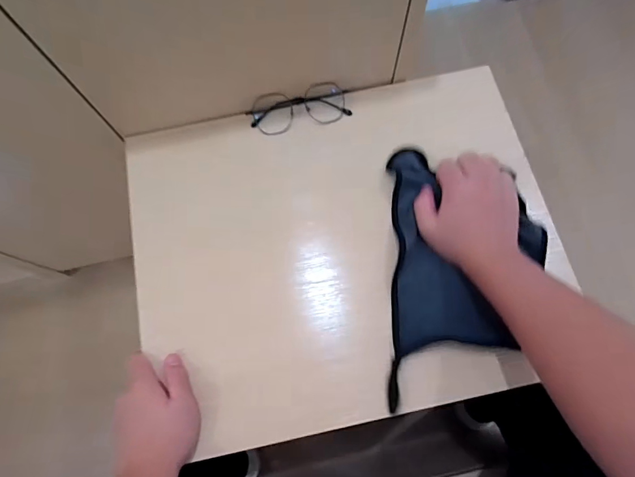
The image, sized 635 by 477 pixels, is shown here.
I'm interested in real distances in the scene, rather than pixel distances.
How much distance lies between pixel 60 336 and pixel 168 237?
0.72m

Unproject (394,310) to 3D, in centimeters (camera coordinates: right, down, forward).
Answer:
(8.7, 8.1, 44.9)

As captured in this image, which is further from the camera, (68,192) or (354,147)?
(68,192)

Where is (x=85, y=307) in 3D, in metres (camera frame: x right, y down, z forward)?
(-0.579, 0.172, 0.997)

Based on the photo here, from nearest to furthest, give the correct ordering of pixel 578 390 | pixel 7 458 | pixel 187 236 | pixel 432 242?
1. pixel 578 390
2. pixel 432 242
3. pixel 187 236
4. pixel 7 458

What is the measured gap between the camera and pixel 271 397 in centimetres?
47.3

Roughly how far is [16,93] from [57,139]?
9.2 cm

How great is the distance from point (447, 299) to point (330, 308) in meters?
0.15

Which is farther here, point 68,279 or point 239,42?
point 68,279

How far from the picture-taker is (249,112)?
0.52m

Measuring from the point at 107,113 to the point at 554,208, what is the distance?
1.29m

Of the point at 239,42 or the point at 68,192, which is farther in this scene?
the point at 68,192

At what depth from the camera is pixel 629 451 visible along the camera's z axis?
10.38 inches

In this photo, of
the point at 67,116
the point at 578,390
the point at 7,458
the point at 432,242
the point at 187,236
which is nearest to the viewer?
the point at 578,390

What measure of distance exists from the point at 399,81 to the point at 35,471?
1.11 metres

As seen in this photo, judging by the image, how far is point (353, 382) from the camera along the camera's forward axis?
1.621 feet

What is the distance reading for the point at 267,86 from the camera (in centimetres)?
52.1

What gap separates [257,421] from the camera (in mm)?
456

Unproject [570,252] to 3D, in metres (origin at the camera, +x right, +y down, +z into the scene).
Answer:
(0.793, 0.045, 1.249)

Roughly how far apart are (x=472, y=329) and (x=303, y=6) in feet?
1.45

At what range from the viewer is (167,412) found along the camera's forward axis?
15.58 inches

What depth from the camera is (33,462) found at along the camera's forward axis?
0.91 meters

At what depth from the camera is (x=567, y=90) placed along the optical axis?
1.23 m
